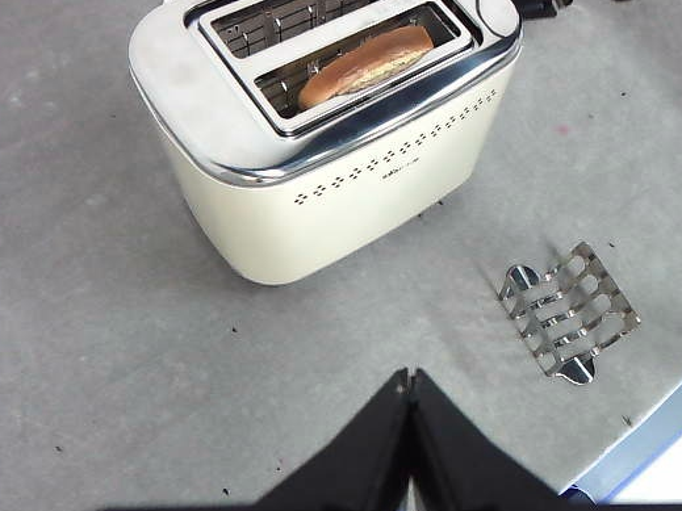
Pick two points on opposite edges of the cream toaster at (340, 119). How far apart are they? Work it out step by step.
Actual size ≈ 24.3 cm
Opposite edges: (154, 119), (493, 119)
Size in pixels = 493 − 154 = 339 px
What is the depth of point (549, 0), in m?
0.631
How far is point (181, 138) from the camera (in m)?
0.344
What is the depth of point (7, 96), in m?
0.546
